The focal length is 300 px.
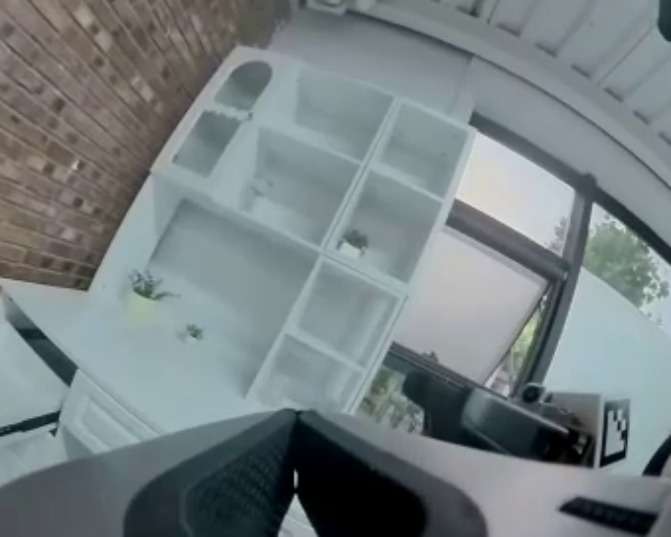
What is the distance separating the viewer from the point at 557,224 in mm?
1739

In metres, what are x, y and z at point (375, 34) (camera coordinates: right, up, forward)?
(0.278, 1.382, 1.518)

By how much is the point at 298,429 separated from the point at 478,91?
215.9cm

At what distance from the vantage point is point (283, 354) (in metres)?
0.94

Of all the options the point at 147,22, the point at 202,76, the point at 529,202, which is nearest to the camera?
the point at 147,22

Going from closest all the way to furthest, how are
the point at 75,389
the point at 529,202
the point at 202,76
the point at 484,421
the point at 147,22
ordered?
the point at 484,421 → the point at 75,389 → the point at 147,22 → the point at 202,76 → the point at 529,202

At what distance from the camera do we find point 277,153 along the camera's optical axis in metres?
1.13

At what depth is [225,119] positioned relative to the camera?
987 millimetres

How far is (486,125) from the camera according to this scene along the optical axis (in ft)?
5.93

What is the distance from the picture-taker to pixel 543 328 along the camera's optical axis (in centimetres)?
154.8

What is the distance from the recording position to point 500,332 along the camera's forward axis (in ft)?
5.61

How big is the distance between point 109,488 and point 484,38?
6.969 feet

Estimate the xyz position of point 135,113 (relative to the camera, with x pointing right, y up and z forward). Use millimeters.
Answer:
(-720, 582, 874)

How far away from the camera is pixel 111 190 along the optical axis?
3.063 ft

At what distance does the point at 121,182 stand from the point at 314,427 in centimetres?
126.7

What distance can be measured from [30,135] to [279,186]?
2.906 feet

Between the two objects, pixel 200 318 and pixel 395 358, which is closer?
pixel 200 318

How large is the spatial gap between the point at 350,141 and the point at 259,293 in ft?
2.46

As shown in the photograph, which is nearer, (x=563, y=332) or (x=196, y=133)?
(x=196, y=133)

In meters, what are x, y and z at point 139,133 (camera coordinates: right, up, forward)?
(-0.741, 0.531, 0.938)

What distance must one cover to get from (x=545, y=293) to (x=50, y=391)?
2.31 metres

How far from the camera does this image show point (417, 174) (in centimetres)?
122.1

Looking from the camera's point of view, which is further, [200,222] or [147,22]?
[200,222]
